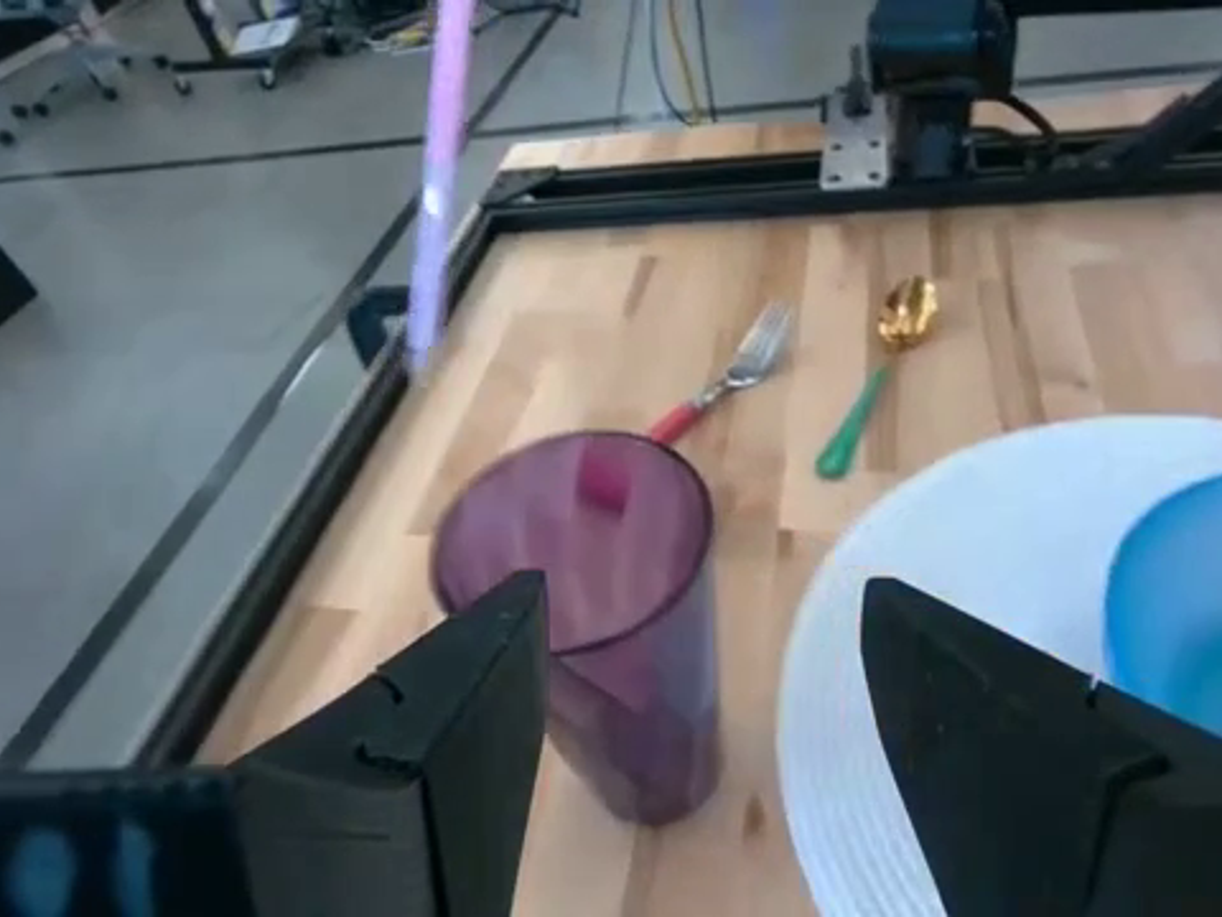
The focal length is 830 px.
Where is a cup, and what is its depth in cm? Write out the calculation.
Position in the image: (579, 602)
Edge pixels: (569, 434), (578, 773)
Size in the image = sqrt((578 - 569)^2 + (773 - 434)^2) = 339 px
Actual size ≈ 12.3 cm
Depth = focal length * actual size / size in the image = 830 * 12.3 / 339 = 30.1 cm
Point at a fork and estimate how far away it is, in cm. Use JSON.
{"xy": [726, 378], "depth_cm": 53.3}
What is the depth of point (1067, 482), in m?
0.427
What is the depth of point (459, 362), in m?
0.603
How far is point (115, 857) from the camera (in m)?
0.036
